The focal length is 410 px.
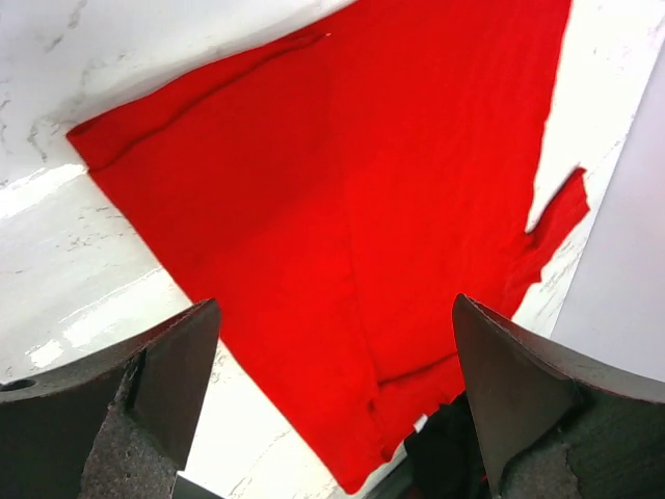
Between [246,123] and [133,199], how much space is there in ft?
0.216

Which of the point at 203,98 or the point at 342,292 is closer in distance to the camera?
the point at 203,98

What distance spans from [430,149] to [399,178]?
34 mm

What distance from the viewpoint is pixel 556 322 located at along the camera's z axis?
97.3cm

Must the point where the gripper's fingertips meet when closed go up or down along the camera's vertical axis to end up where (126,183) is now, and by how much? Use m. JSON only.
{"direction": "up", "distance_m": 0.049}

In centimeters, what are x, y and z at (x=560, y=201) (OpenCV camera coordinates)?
(29.4, -6.6, 53.5)

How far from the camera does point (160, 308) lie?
23.6 centimetres

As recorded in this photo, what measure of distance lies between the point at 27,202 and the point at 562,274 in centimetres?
83.5

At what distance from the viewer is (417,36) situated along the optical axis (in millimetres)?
248

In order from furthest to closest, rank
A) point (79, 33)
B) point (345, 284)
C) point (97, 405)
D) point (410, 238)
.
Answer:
point (410, 238) > point (345, 284) > point (79, 33) > point (97, 405)

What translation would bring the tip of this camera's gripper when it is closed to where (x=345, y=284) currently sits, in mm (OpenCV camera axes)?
(8, 9, 187)

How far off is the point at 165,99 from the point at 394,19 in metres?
0.137

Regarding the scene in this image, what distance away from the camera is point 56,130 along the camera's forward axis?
0.524ft

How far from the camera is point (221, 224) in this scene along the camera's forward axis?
9.04 inches

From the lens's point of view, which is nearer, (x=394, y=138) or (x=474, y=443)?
(x=394, y=138)

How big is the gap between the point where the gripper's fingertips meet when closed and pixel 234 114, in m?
0.110

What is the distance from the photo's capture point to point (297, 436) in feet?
1.420

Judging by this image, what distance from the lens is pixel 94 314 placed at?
211 millimetres

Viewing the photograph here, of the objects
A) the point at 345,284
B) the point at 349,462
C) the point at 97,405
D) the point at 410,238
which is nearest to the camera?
the point at 97,405

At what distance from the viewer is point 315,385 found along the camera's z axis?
1.290 feet

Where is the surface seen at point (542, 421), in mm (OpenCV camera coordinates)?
(41, 34, 81)

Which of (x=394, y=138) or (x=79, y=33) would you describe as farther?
(x=394, y=138)

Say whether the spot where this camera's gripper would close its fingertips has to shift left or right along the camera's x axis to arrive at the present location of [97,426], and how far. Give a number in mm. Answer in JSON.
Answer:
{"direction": "left", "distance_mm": 41}

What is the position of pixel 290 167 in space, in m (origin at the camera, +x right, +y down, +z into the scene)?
(-0.028, -0.049, 0.238)

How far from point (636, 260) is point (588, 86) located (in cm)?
41.2

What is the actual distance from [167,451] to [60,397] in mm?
47

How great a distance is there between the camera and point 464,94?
0.305 metres
